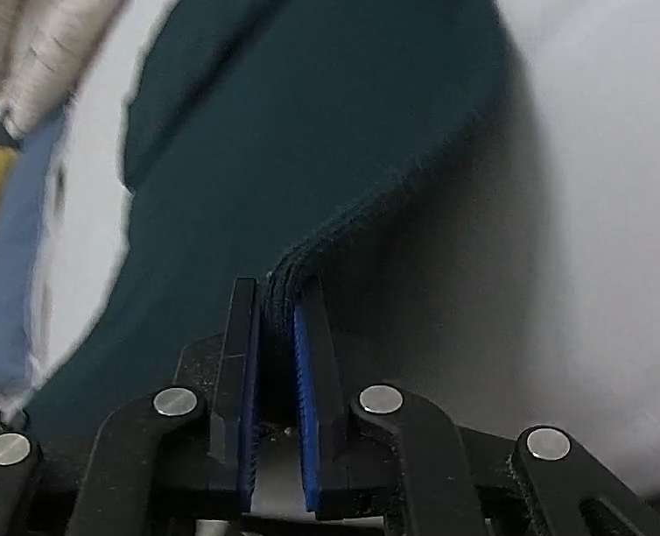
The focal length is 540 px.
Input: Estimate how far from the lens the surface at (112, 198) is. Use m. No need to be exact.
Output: 0.67 m
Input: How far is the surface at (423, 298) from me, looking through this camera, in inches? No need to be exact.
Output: 10 in
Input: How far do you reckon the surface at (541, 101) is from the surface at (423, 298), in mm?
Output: 99 mm
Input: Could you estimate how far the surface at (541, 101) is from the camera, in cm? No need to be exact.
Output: 20 cm
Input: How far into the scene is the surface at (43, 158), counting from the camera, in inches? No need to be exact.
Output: 45 in
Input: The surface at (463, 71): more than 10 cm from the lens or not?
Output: yes
